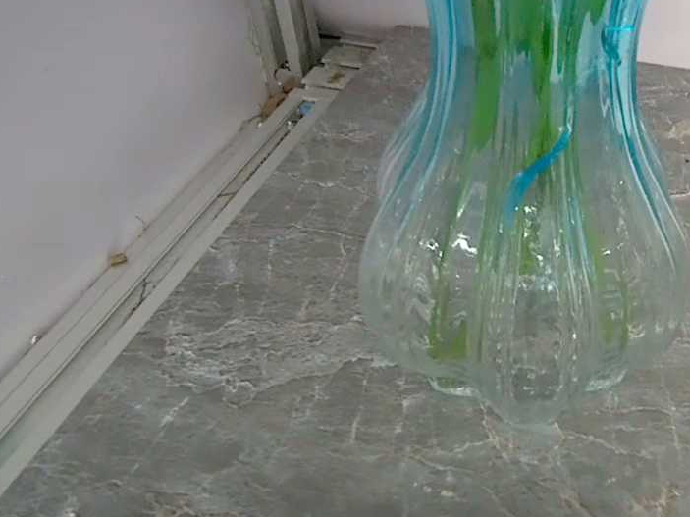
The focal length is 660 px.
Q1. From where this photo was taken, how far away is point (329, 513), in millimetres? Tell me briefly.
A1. Point (329, 513) sits 220 millimetres from the camera.

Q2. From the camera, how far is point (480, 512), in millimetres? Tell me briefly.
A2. The estimated depth of point (480, 512) from the camera is 207 millimetres.

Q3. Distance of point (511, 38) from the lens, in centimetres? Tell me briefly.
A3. Measured from the camera, point (511, 38) is 16.2 centimetres away.

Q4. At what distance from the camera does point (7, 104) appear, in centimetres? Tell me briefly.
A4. Relative to the camera, point (7, 104) sits at a depth of 34.2 centimetres.

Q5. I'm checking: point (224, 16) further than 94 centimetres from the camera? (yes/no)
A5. No.

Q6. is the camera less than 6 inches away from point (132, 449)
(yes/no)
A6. No.

